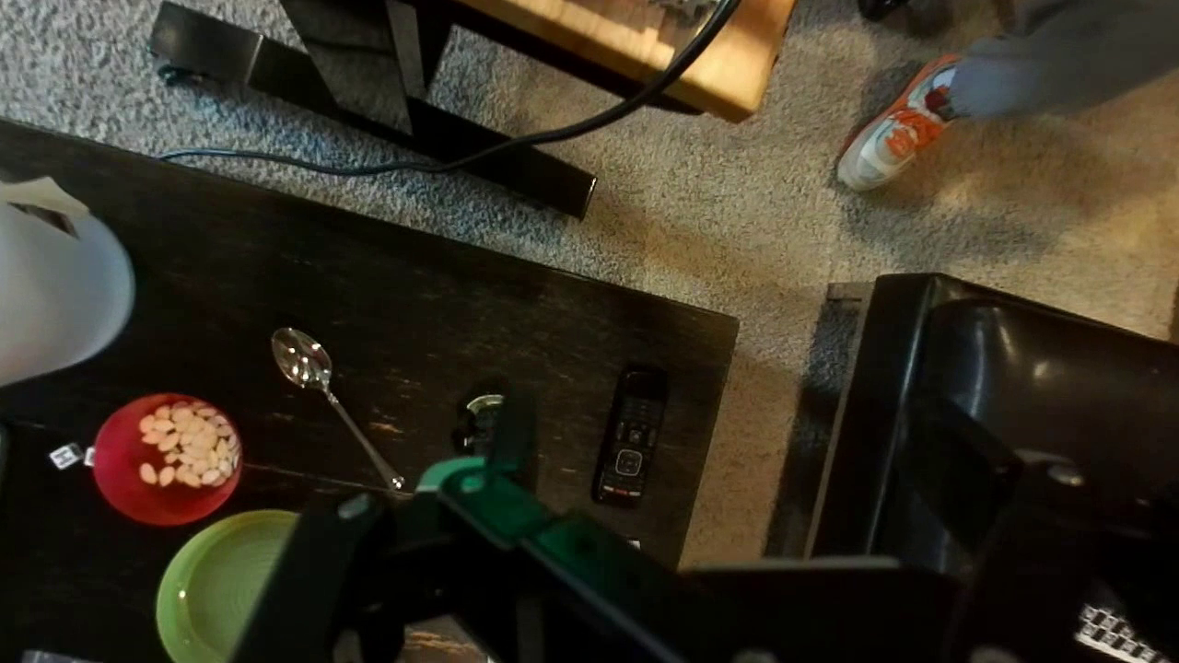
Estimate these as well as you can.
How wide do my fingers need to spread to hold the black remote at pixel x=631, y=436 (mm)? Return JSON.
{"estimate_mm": 52}
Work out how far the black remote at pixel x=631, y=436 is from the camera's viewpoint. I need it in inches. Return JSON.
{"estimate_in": 28.2}
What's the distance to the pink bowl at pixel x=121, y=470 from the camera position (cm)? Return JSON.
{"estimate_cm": 62.6}
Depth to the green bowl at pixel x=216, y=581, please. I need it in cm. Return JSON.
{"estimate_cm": 66.0}
